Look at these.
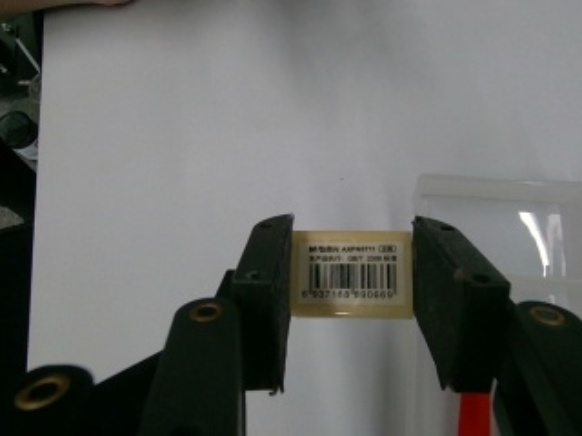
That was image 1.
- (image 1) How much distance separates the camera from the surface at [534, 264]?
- 6.7 in from the camera.
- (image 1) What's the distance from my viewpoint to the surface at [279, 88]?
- The surface at [279, 88] sits about 8.5 in away.
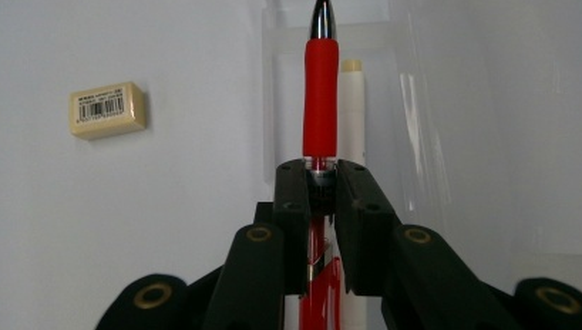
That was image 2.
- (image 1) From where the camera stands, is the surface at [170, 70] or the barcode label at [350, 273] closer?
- The barcode label at [350, 273], I think.
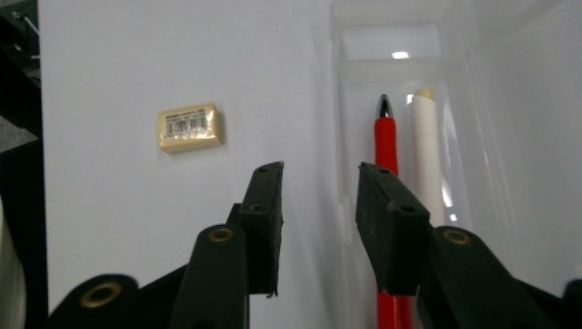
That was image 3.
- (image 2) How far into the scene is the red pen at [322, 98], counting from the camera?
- Roughly 3.7 in from the viewpoint.
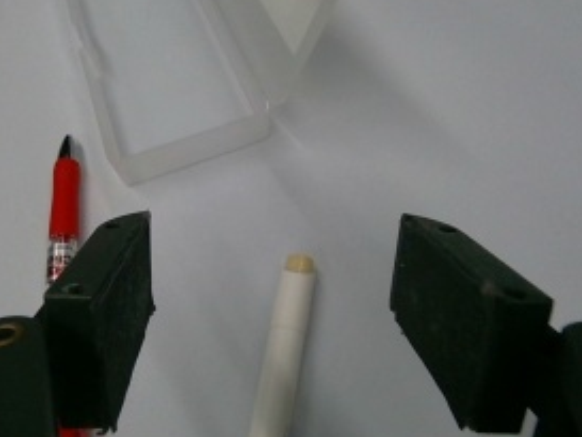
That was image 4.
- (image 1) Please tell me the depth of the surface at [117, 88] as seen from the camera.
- Around 9.1 in.
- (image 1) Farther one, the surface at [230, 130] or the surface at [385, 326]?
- The surface at [230, 130] sits farther back.
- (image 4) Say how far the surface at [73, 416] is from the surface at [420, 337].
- It's about 2.6 in.
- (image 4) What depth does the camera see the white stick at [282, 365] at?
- Maybe 6.2 in.
